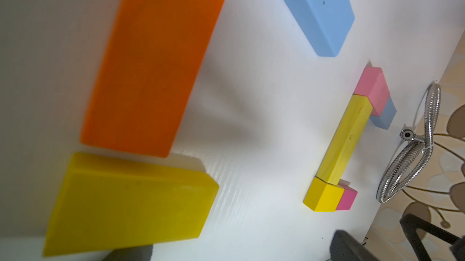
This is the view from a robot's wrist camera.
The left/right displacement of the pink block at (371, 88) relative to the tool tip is 5.0 in right.
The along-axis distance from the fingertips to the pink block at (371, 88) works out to 4.7 in.
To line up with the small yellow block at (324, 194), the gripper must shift right.
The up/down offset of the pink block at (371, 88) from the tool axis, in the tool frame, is 1.7 in up.
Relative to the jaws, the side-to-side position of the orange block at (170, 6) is 0.9 in left.
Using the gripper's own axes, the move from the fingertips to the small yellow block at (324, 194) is 3.4 in right, 2.0 in down and 3.3 in forward.
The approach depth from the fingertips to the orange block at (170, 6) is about 0.4 in.
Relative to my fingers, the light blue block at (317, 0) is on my right.
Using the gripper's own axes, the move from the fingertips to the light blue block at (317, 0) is 1.6 in right, 4.0 in up and 2.1 in forward.
